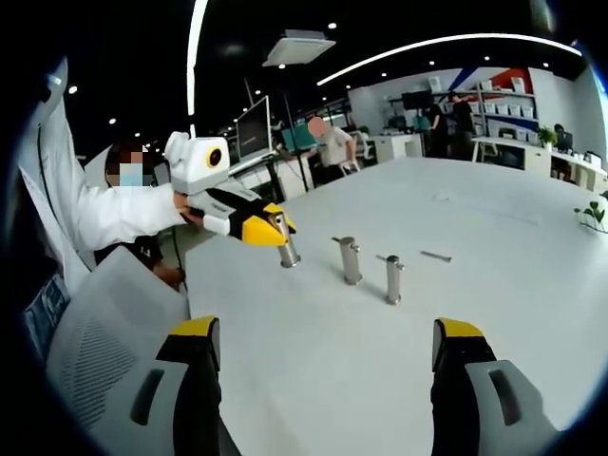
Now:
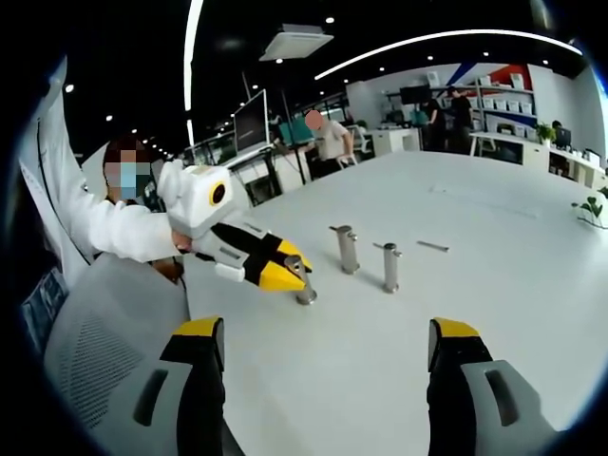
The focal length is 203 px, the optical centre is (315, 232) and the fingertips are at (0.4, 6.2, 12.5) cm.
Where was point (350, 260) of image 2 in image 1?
[352, 271]
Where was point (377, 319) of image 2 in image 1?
[379, 330]
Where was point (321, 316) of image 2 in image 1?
[323, 325]
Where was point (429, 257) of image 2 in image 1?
[431, 268]
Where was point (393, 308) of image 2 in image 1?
[396, 318]
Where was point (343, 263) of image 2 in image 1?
[346, 274]
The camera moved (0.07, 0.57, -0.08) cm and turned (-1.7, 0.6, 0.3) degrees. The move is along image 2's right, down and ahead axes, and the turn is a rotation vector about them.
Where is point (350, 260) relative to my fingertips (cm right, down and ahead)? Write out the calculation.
In image 1: (352, 271)
Lens distortion: small
Without the rotation = (352, 271) rotated by (1.7, -0.6, -0.3) degrees = (350, 265)
Disparity in y = 265 - 260 = 5 px, too small to triangulate
Depth by eye ≈ 25.9 cm
Right of the camera = (x - centre x) × depth / focal length = (350 - 315) × 25.9 / 203 = 4.5 cm
Down from the camera = (y - centre y) × depth / focal length = (260 - 232) × 25.9 / 203 = 3.6 cm
Offset = (right, down, depth) - fingertips = (4.5, 3.6, 25.9) - (0.4, 6.2, 12.5) = (4.1, -2.6, 13.4) cm
Would closing now pinch that exact spot? no
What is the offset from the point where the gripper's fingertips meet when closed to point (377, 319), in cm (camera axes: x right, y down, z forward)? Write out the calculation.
In image 1: (379, 330)
Lens distortion: too large to triangulate
Depth by eye ≈ 19.3 cm
Right of the camera ≈ 6.5 cm
Down from the camera ≈ 9.2 cm
Offset = (right, down, depth) - fingertips = (6.5, 9.2, 19.3) - (0.4, 6.2, 12.5) = (6.1, 3.0, 6.8) cm
Would closing now pinch that exact spot? no
